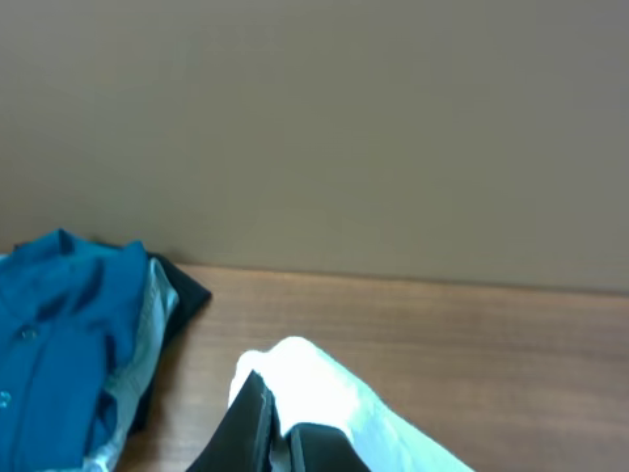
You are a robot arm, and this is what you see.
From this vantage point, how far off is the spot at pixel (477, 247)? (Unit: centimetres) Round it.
52 cm
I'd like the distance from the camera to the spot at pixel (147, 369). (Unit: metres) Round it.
0.42 m
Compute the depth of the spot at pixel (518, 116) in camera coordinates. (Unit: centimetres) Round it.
40 cm
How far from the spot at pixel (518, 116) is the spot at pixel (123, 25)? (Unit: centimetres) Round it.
37 cm
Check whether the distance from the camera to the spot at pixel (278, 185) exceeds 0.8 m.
nope
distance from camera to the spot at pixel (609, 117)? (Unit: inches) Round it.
16 in
